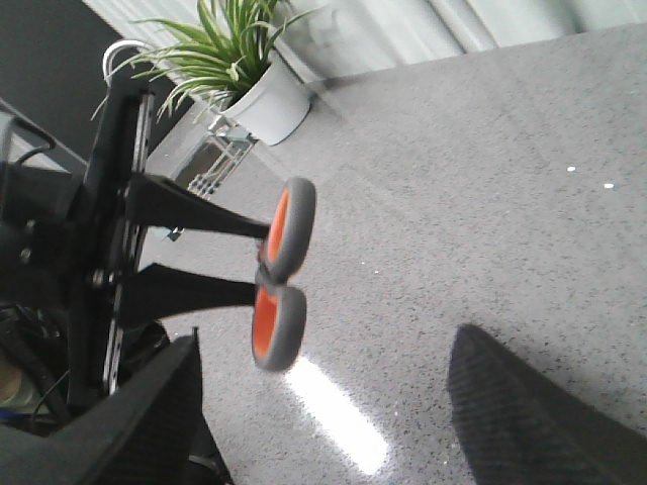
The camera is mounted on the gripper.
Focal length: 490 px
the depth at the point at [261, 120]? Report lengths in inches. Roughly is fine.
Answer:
42 in
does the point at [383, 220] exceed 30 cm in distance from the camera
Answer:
yes
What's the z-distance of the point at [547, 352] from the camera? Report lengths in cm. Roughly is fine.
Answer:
36 cm
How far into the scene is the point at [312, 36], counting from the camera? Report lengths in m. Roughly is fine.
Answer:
1.07 m
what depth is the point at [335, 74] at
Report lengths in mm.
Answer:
1126 mm
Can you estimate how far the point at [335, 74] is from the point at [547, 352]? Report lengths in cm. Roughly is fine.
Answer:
90 cm
